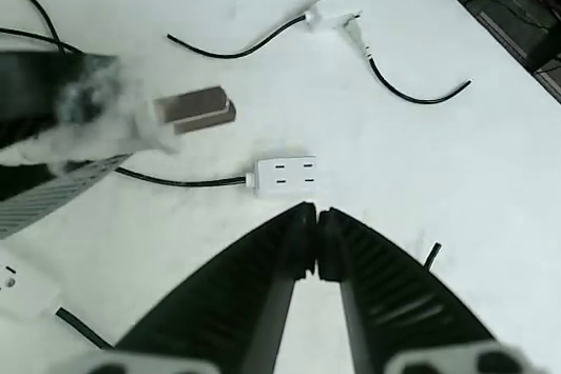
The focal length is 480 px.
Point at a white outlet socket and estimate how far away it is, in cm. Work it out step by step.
Position in the image: (287, 175)
Opposite edges: (246, 179), (315, 175)
Span in pixels = sqrt((315 - 246)**2 + (179 - 175)**2) = 69 px
Actual span ~ 5.7 cm
Distance from the camera = focal length * actual span / span in pixels = 480 * 5.7 / 69 = 39.7 cm
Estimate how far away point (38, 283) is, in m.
0.320
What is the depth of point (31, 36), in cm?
37.3
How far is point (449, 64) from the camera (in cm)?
48.9
